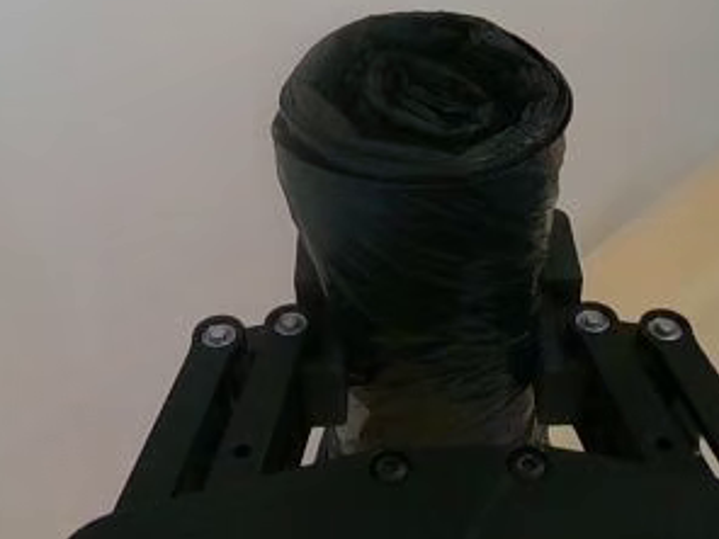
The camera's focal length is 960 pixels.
the point at (103,460) vs the point at (608,426), which is further away
Answer: the point at (103,460)
Nearer to camera: the point at (453,324), or the point at (635,146)?
Answer: the point at (453,324)
Is it the point at (416,452) or the point at (10,229) that's closer to the camera?
Answer: the point at (416,452)
is the camera less than 20 centimeters away from the point at (358,496)
Return a boolean.
Answer: true
How distant is the point at (608,426) from the point at (10,229)?
Answer: 31.8 centimeters
